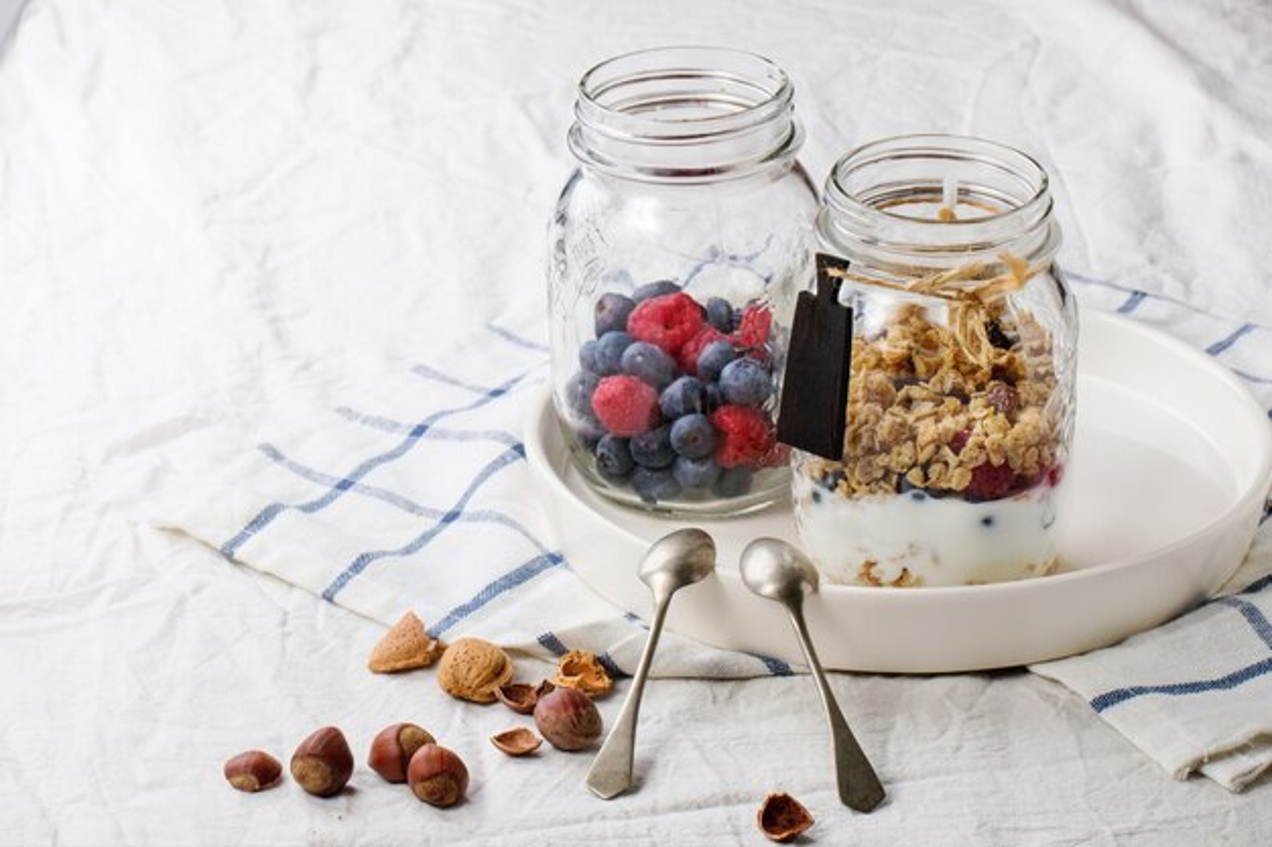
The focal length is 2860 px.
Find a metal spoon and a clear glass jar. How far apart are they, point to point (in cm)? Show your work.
Metal spoon: at (789, 592), depth ≈ 80.3 cm
Clear glass jar: at (679, 279), depth ≈ 88.4 cm
Gap across the image ≈ 9.7 cm
Depth gap = 88.4 − 80.3 = 8.1 cm
Straight-line distance = √(gap across the image² + depth gap²) = √(9.7² + 8.1²) = 12.6 cm
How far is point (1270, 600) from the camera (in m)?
0.834
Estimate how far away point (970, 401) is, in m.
0.801
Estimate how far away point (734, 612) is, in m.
0.818
